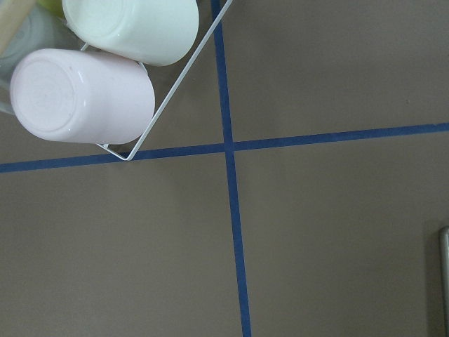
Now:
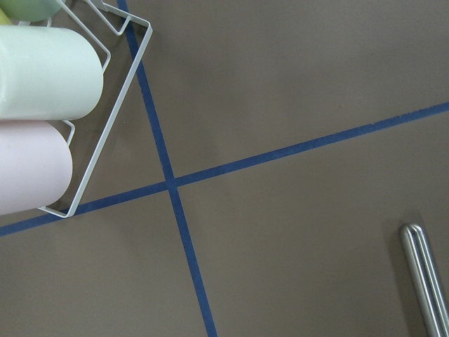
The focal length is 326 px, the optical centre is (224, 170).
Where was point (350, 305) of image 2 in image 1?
[377, 292]
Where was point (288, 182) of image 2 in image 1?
[341, 165]
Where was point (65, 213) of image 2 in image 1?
[124, 156]
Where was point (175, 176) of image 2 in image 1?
[234, 140]
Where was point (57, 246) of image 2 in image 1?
[112, 185]
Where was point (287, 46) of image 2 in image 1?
[366, 32]
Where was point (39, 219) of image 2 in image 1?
[99, 157]
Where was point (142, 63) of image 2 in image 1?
[221, 23]
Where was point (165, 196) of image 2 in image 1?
[221, 157]
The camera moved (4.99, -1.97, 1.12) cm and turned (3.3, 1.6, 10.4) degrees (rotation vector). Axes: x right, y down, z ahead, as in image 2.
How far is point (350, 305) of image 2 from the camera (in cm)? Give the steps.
In image 1: (377, 292)
Lens distortion: small
Without the rotation = (377, 292) rotated by (-3.3, -1.6, -10.4) degrees = (390, 283)
Shift in x = 390 − 350 = 40 px
Pixels from centre = 390 − 224 = 166 px
Depth = (focal length × move right − pixels from centre × move ahead) / shift = (326 × 4.99 − 166 × 1.12) / 40 = (1626.74 − 185.92) / 40 = 1440.82 / 40 = 36.0 cm
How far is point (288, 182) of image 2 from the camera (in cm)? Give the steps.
In image 1: (341, 165)
Lens distortion: small
Without the rotation = (341, 165) rotated by (-3.3, -1.6, -10.4) degrees = (330, 164)
Shift in x = 330 − 288 = 42 px
Pixels from centre = 330 − 224 = 106 px
Depth = (focal length × move right − pixels from centre × move ahead) / shift = (326 × 4.99 − 106 × 1.12) / 42 = (1626.74 − 118.72) / 42 = 1508.02 / 42 = 35.9 cm
